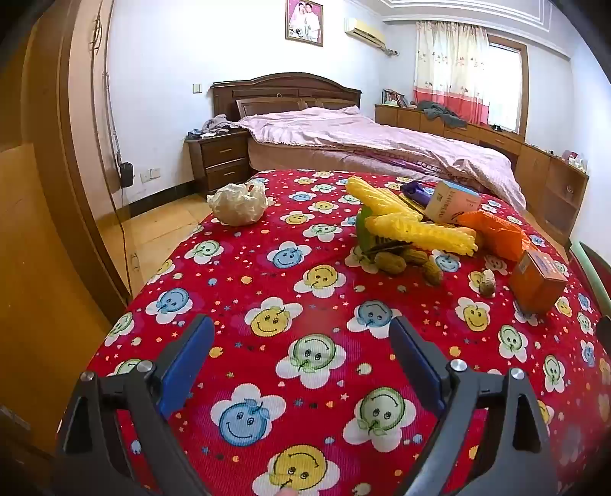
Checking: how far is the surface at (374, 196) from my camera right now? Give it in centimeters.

19.4

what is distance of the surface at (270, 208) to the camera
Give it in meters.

0.306

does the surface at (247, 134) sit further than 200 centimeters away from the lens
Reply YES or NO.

NO

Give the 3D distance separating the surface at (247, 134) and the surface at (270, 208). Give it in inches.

66.1

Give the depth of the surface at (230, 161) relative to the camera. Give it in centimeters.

170.0

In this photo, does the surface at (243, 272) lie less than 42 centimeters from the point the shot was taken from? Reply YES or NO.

YES

